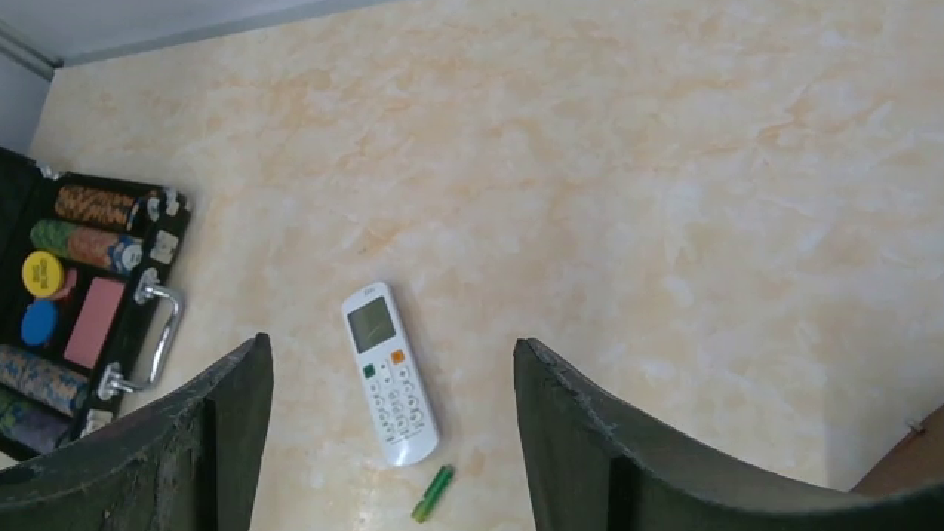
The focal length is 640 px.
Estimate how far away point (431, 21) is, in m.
0.612
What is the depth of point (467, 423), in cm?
47.4
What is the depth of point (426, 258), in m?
0.533
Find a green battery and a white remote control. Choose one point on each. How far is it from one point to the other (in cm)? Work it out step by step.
Green battery: pixel (442, 479), depth ~ 46.2 cm
White remote control: pixel (393, 389), depth ~ 48.7 cm
Gap across the image ~ 7.0 cm
Depth gap = 48.7 - 46.2 = 2.5 cm
Distance = sqrt(gap across the image**2 + depth gap**2) = sqrt(7.0**2 + 2.5**2) = 7.4 cm
